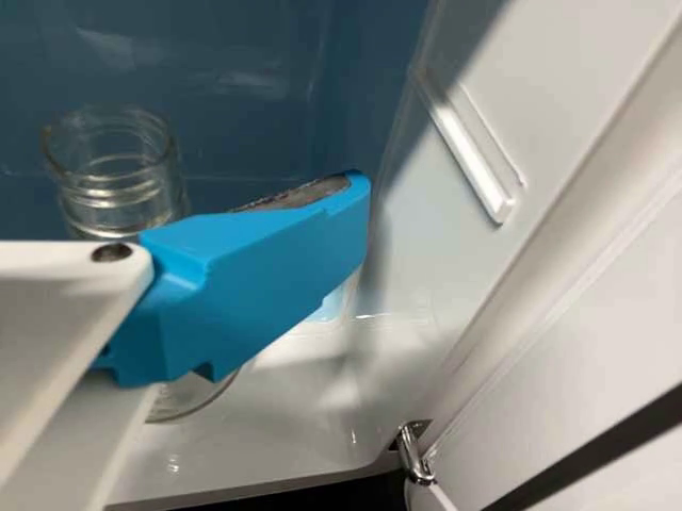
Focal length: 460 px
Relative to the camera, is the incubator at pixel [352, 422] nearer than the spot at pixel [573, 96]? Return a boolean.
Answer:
False
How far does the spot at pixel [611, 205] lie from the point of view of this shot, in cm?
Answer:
In this image, the depth of the spot at pixel [611, 205] is roughly 9.8 cm.
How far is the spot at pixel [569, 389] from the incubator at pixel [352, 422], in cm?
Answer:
The segment joining the spot at pixel [569, 389] and the incubator at pixel [352, 422] has a length of 13.0 cm.
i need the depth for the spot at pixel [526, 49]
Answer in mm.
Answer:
Measured from the camera, the spot at pixel [526, 49] is 101 mm away.
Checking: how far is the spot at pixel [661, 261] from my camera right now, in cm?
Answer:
The spot at pixel [661, 261] sits 9.4 cm from the camera.
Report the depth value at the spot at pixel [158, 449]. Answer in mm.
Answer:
The spot at pixel [158, 449] is at a depth of 212 mm.
